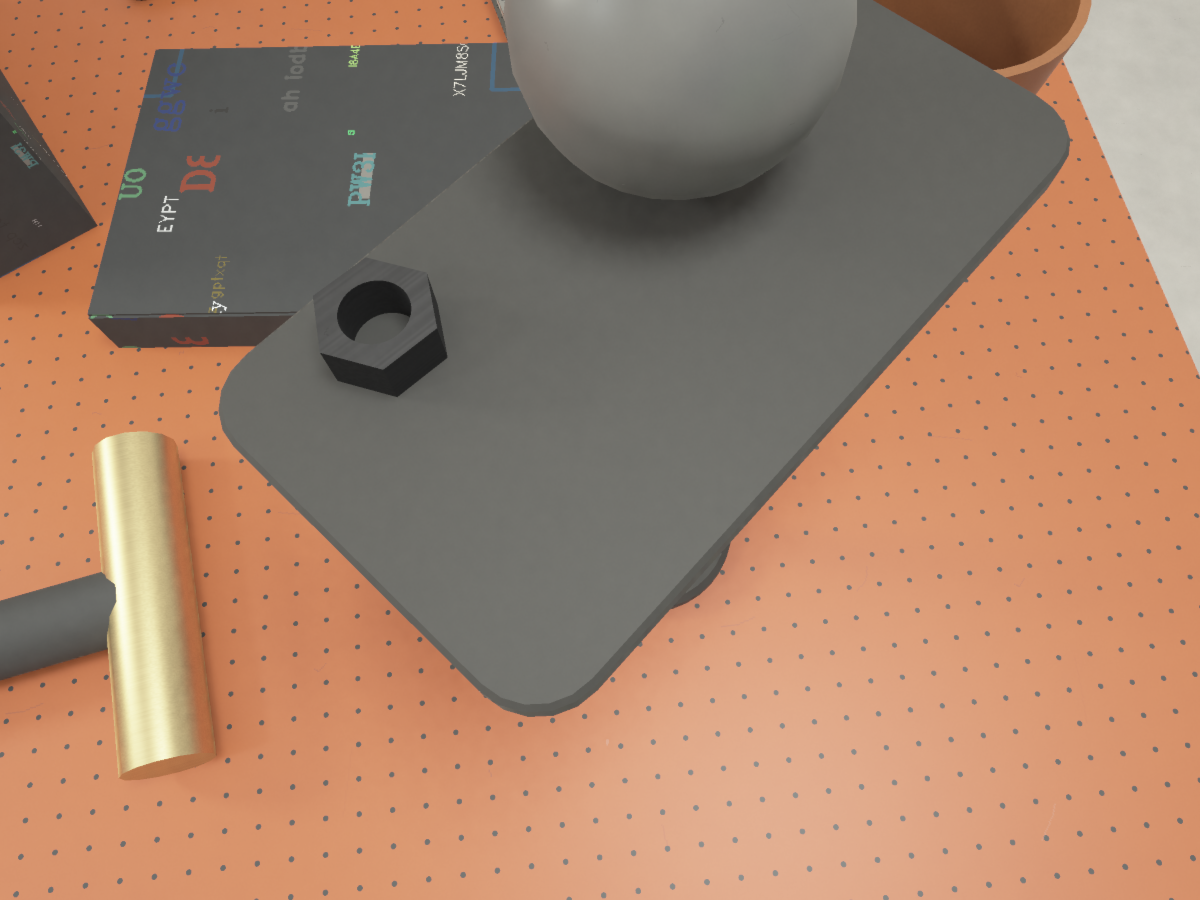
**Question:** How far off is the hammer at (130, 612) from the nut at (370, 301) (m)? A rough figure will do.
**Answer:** 0.18 m

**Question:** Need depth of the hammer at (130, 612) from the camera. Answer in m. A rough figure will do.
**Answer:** 0.28 m

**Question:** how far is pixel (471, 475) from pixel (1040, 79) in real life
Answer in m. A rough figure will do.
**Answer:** 0.21 m

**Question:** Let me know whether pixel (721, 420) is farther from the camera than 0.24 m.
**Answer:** Nope

